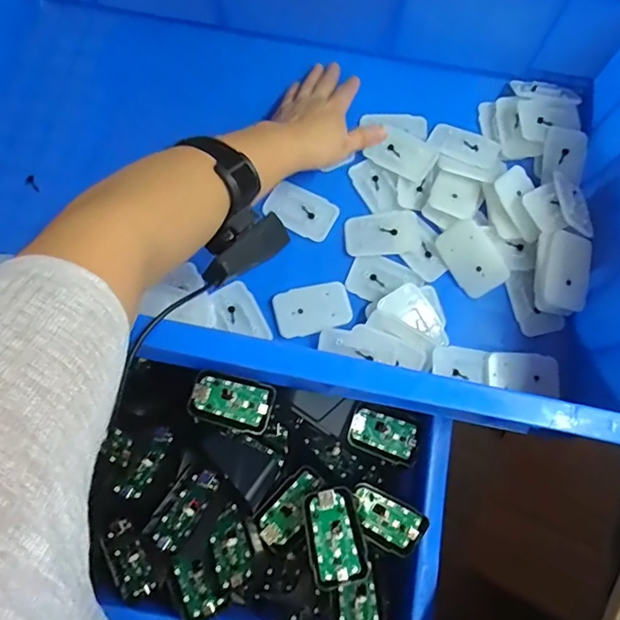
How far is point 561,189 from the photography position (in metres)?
0.445

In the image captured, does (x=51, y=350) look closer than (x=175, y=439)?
Yes

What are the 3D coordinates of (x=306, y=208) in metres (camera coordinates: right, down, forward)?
(-0.003, -0.100, 0.473)

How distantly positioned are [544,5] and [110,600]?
632mm

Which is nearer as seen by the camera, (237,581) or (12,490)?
(12,490)

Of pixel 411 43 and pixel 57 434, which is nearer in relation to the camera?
pixel 57 434

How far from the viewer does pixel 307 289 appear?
17.74 inches

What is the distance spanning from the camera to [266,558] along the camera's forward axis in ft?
1.320

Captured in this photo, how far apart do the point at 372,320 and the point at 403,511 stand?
0.166 m

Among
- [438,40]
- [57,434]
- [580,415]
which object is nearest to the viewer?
[57,434]

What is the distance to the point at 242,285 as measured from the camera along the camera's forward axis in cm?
45.3

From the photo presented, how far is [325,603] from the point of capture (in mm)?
393

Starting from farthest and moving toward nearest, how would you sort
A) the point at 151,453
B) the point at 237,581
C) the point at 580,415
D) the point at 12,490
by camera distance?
the point at 151,453, the point at 237,581, the point at 580,415, the point at 12,490

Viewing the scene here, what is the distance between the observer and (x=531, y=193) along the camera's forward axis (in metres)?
0.442

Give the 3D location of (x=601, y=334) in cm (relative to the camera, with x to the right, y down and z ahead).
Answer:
(24.3, 2.0, 40.1)

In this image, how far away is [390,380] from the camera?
30.2cm

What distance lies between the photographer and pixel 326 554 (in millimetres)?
379

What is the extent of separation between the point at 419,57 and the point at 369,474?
0.423 meters

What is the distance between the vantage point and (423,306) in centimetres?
43.7

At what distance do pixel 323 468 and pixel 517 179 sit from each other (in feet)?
1.043

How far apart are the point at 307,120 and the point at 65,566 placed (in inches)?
14.37

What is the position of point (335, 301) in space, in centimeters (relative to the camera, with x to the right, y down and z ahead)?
(2.4, -0.8, 44.9)

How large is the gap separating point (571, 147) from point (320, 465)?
0.390 meters
